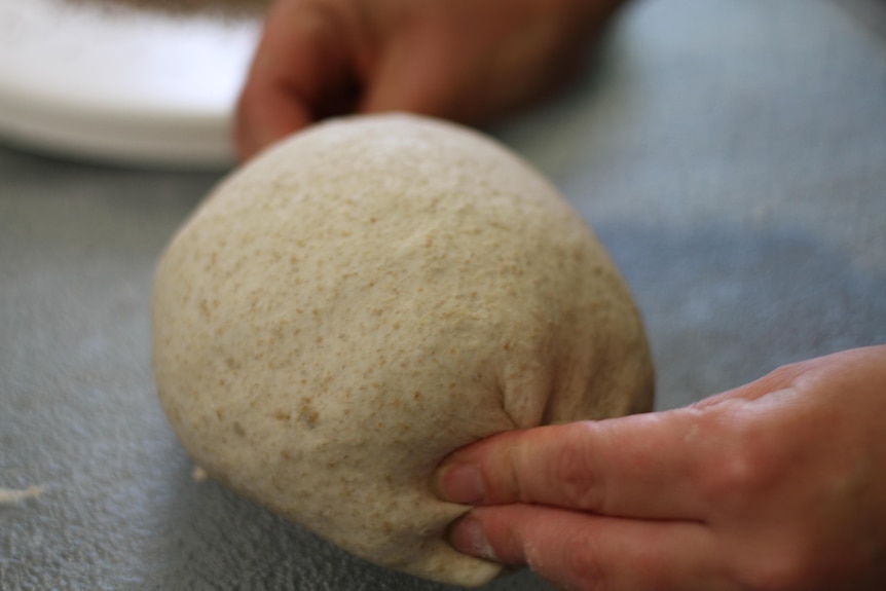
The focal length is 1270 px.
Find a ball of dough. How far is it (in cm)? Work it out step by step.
Pixel: (383, 329)
Edges: (157, 378), (618, 280)
Apparent size = √((618 - 157)² + (378 - 280)²) = 471 px
Actual size ≈ 15.0 cm
Distance = focal length × actual size / apparent size = 1270 × 15.0 / 471 = 40.4 cm
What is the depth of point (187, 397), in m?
0.416
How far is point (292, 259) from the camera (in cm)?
40.9
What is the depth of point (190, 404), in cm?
41.5
